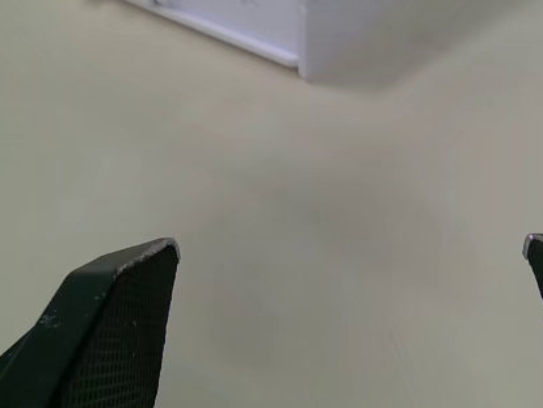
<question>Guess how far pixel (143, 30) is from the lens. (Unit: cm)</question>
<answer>34.7 centimetres.</answer>
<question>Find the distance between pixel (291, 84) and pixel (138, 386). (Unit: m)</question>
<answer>0.246 metres.</answer>
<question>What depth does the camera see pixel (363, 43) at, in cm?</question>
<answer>32.3 centimetres.</answer>
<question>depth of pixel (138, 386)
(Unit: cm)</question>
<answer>8.0 centimetres.</answer>
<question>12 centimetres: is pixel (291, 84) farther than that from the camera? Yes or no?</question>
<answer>Yes.</answer>
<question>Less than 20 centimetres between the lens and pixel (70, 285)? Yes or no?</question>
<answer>Yes.</answer>
